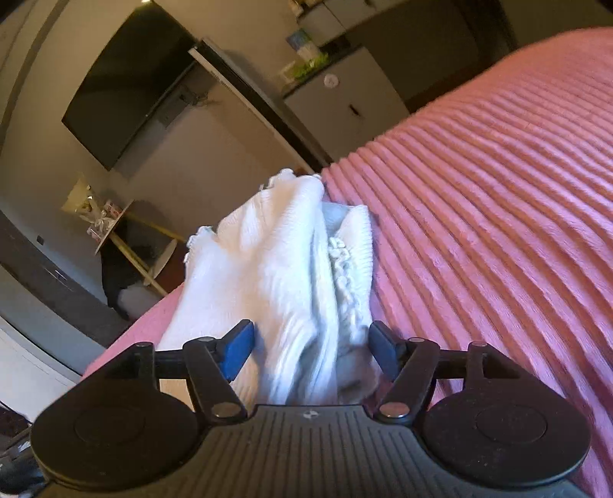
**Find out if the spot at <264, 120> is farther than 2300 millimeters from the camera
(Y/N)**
N

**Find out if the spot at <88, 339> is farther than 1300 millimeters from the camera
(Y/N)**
Y

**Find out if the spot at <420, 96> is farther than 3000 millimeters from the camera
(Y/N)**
N

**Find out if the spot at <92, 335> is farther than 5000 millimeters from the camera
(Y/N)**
N

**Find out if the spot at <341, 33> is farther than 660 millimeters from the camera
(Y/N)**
Y

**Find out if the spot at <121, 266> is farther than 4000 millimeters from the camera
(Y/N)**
N

